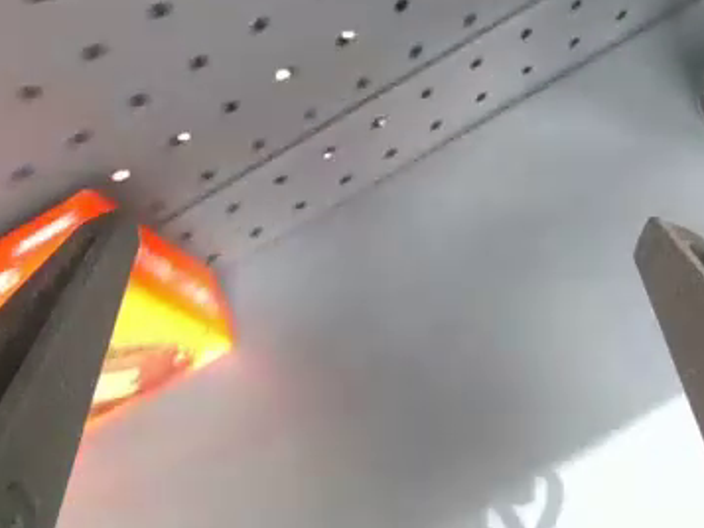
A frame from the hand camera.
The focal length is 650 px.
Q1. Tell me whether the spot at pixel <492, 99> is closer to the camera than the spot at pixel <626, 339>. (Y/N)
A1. N

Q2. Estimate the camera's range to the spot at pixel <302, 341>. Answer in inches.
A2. It's 11.8 inches away.

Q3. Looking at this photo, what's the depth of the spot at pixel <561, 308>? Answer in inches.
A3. That's 10.8 inches.

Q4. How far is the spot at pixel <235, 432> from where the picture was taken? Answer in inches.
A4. About 11.5 inches.

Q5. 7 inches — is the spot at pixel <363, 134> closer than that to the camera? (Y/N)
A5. N

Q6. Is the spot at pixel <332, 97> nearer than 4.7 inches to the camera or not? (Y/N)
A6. N

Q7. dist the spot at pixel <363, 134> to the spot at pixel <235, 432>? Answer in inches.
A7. Straight line: 5.8 inches.

